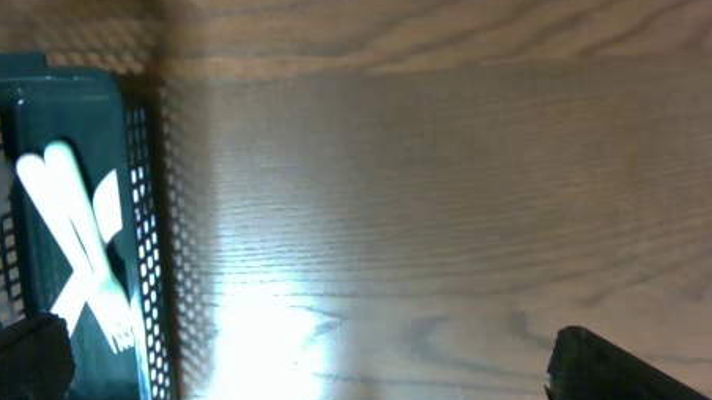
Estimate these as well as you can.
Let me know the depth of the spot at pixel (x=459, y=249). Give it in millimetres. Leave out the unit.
383
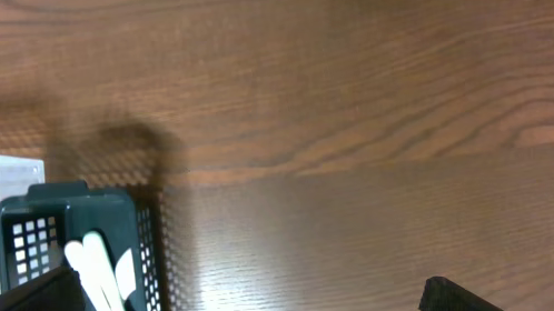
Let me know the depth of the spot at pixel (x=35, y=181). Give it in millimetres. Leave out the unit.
366
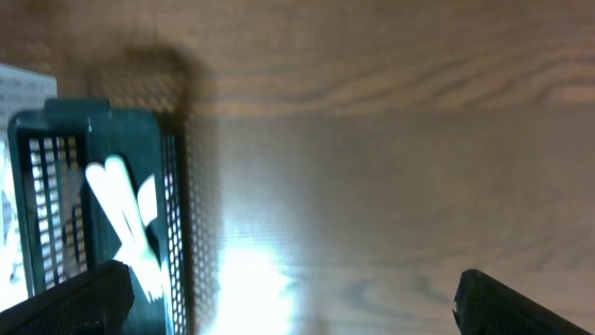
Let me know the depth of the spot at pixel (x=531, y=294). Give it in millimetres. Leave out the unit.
385
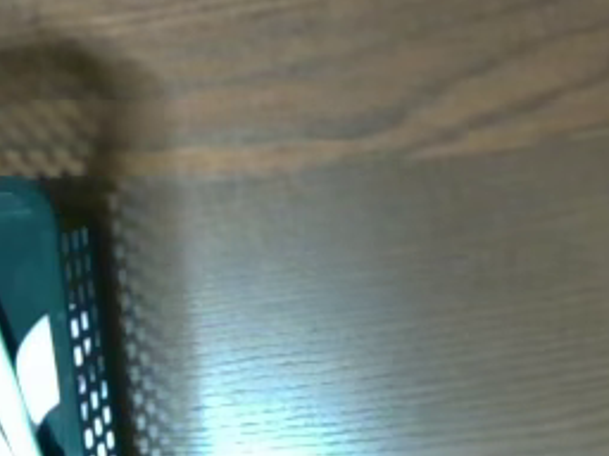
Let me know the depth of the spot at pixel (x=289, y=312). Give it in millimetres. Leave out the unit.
380
